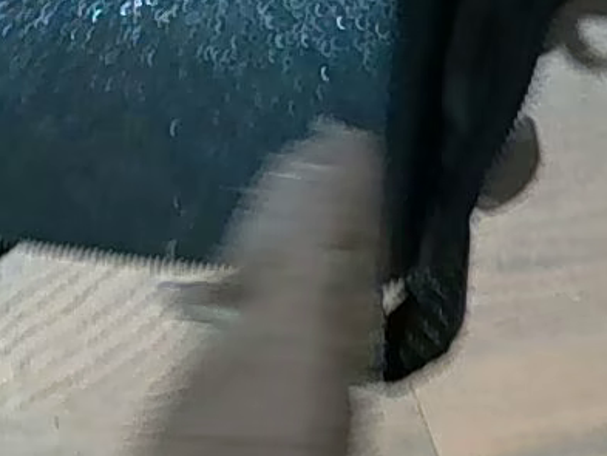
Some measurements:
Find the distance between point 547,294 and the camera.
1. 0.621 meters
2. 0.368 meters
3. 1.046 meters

2. 0.368 meters

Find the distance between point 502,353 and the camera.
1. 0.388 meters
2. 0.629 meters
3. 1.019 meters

1. 0.388 meters

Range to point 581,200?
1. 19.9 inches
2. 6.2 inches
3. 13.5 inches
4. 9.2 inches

3. 13.5 inches

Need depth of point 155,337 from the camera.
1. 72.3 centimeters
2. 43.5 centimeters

2. 43.5 centimeters

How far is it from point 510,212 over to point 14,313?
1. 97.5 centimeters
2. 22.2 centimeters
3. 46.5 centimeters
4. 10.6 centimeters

2. 22.2 centimeters

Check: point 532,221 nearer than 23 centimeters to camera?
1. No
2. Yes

1. No

